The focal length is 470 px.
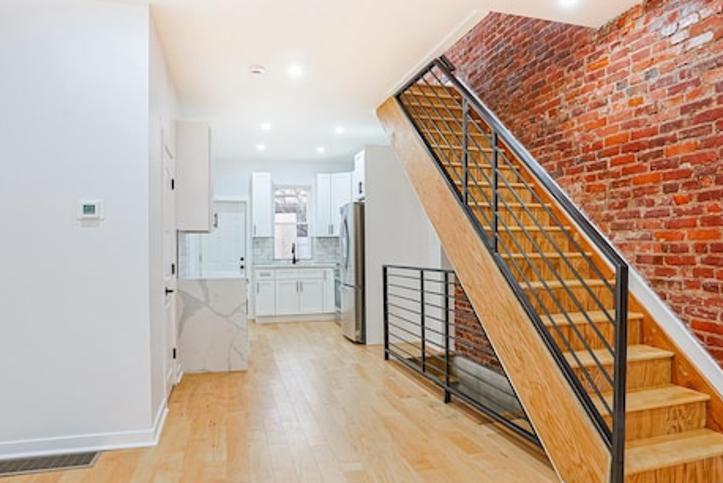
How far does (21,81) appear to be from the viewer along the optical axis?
267cm

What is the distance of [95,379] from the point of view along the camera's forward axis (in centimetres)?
273

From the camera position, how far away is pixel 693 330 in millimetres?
2485

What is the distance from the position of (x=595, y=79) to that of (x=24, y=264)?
12.1ft

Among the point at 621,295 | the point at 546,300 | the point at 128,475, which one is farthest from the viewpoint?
the point at 546,300

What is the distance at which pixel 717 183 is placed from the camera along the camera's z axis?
2.35 meters

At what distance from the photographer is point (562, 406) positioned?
7.24 feet

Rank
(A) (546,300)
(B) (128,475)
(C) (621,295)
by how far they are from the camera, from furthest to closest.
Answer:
(A) (546,300)
(B) (128,475)
(C) (621,295)

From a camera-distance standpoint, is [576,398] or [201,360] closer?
[576,398]

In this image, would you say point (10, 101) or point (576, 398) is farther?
point (10, 101)

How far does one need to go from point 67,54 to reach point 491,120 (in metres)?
2.49

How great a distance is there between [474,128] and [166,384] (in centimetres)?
347

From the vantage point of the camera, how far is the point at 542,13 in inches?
118

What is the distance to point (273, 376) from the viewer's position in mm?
4276

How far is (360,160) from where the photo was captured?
578 cm

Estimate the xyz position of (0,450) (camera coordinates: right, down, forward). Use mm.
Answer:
(-1968, 1146, 2605)

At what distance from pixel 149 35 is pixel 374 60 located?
1674mm

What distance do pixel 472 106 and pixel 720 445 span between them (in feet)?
7.74

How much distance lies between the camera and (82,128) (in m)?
2.74

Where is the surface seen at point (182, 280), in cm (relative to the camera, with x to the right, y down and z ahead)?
(-170, 37, 453)

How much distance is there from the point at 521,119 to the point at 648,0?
4.15 ft

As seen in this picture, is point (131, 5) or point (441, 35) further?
point (441, 35)

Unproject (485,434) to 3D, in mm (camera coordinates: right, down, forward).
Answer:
(772, 1200, 2881)
